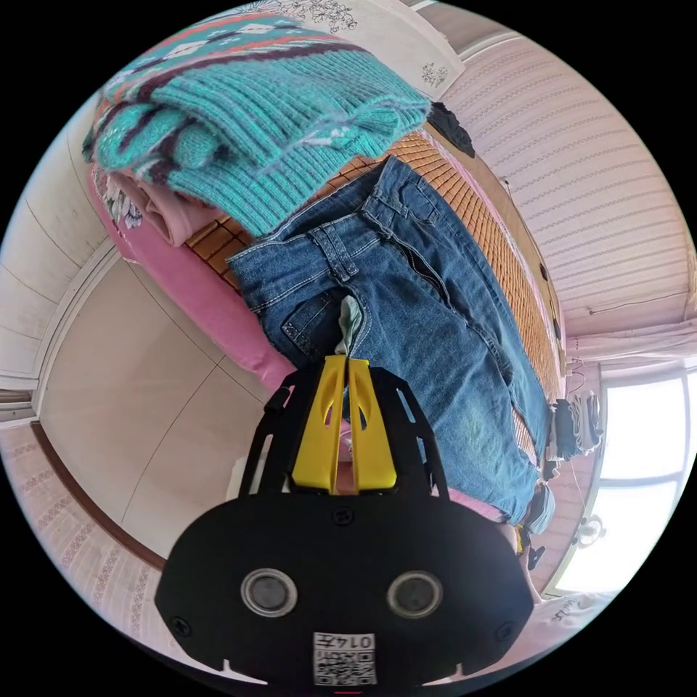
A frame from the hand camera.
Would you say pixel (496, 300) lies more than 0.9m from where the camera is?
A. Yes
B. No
B
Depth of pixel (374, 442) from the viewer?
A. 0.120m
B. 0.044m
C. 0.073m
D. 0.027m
C
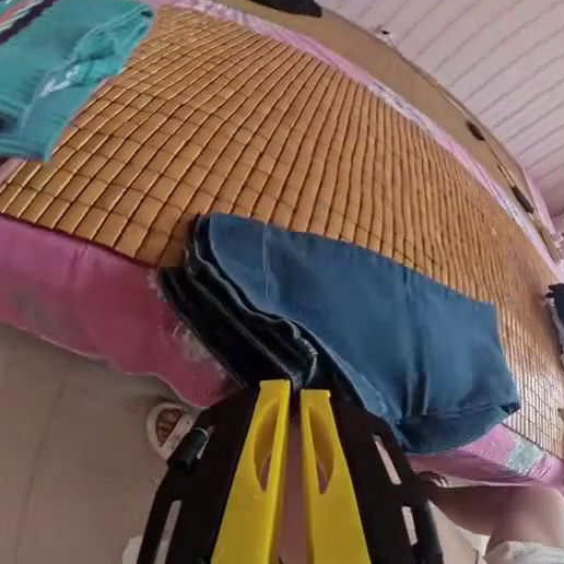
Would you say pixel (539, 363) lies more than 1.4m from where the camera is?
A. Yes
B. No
B
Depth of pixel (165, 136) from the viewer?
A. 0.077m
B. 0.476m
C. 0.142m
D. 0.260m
B
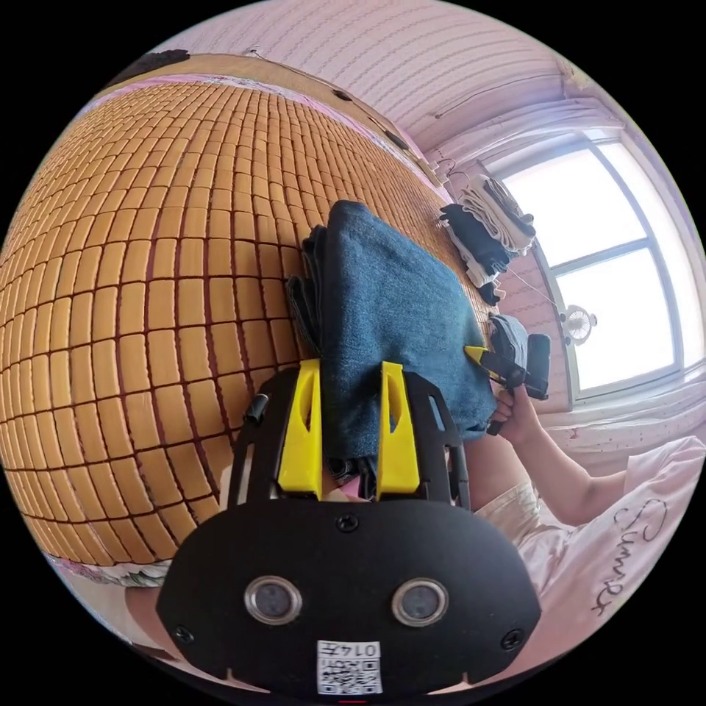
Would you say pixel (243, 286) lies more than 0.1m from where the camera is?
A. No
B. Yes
B
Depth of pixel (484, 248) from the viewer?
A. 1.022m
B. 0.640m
B
